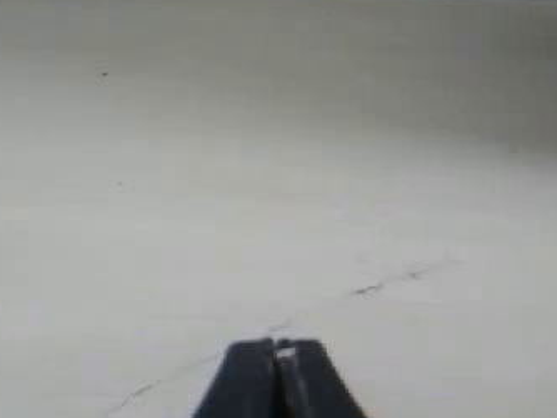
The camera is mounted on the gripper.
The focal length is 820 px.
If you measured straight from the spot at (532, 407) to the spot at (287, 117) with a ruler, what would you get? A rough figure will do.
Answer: About 25 cm, straight-line.
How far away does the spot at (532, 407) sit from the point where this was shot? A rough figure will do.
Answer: Somewhere near 33 cm.
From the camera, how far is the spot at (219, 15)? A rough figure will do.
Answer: 64 cm.
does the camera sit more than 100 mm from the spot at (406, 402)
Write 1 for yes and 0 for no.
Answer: 1
